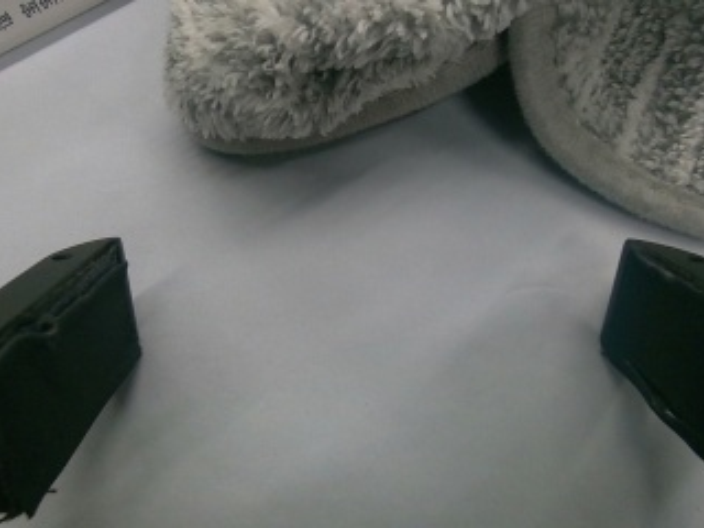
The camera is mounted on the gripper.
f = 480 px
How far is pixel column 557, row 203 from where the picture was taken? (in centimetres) about 11.2 centimetres
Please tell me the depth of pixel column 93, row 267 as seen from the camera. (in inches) about 2.9 inches
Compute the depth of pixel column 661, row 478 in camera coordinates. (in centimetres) about 8.8 centimetres
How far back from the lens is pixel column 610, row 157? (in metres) about 0.111 metres
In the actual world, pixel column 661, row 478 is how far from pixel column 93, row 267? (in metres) about 0.106 metres
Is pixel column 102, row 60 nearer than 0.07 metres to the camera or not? no
